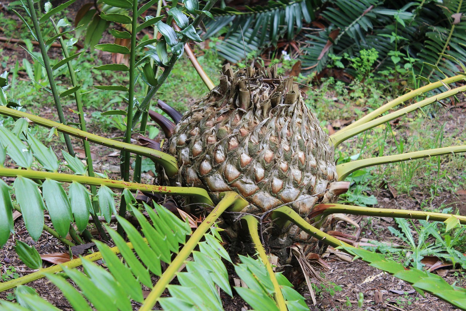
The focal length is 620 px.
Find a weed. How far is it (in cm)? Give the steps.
Position in the image: (326, 288)
Edges: (312, 288), (342, 288)
Size in pixels = 342 - 312 = 30 px
True size: about 7.1 cm
Depth = focal length * true size / size in pixels = 620 * 7.1 / 30 = 146.7 cm
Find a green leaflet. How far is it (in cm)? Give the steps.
Position in the image: (130, 259)
Edges: (104, 224), (151, 287)
Size in pixels = sqrt((151 - 104)^2 + (287 - 224)^2) = 79 px
True size: about 12.2 cm
Depth = focal length * true size / size in pixels = 620 * 12.2 / 79 = 95.7 cm
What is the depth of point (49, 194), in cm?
105.1
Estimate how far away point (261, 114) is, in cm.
133.9
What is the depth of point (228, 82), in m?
1.374
